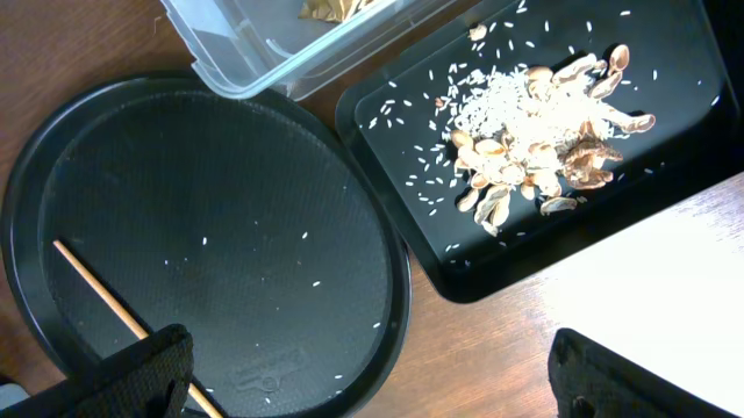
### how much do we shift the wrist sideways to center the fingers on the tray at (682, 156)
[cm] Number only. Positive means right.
24.1

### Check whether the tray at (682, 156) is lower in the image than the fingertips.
no

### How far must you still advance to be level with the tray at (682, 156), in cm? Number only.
20.8

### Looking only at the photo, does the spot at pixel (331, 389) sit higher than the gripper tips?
no

